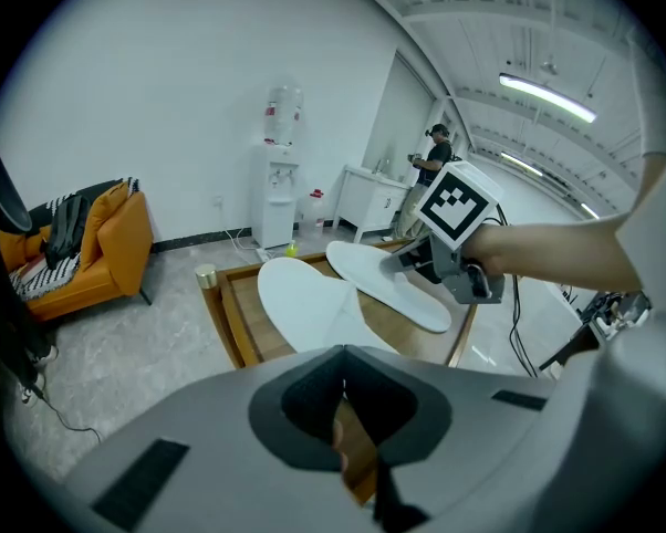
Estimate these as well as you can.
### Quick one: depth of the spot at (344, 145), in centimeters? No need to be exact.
156 centimeters

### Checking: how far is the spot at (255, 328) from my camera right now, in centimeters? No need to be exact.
18 centimeters

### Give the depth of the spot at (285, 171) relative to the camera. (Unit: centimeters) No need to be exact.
114 centimeters

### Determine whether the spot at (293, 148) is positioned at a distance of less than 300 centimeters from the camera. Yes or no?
yes

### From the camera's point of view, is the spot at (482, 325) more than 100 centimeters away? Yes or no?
yes

